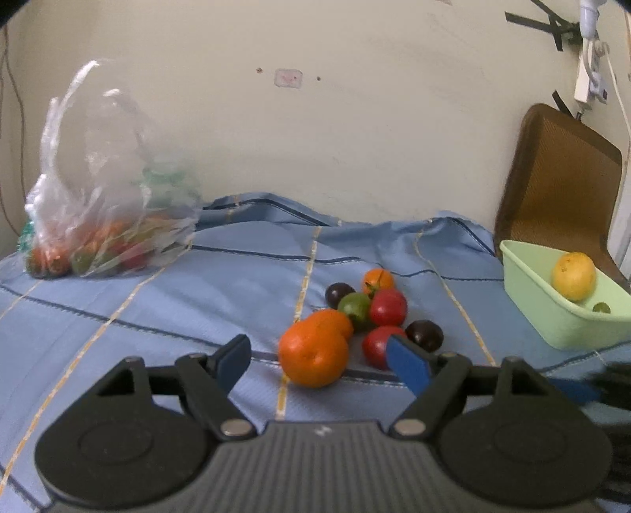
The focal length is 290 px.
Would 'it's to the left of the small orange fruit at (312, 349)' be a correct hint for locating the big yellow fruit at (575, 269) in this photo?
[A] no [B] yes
A
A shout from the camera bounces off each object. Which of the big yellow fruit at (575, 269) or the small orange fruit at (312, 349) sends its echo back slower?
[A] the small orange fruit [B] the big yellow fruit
B
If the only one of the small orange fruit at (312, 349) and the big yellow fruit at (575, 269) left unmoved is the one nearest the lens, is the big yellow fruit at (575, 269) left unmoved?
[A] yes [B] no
B
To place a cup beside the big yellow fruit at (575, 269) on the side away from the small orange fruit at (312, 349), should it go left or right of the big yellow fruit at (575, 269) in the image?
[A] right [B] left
A
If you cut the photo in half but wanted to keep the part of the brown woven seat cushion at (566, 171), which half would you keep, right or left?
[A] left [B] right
B
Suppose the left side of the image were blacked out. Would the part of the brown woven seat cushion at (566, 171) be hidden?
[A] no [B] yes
A
